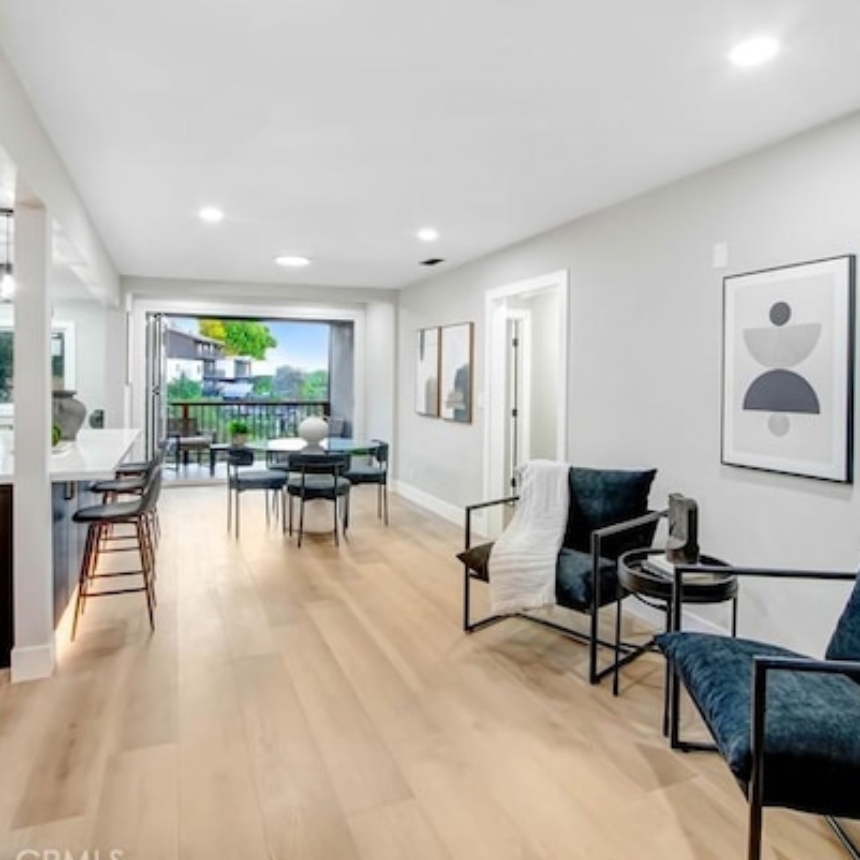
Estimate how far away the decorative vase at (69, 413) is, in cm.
400.0
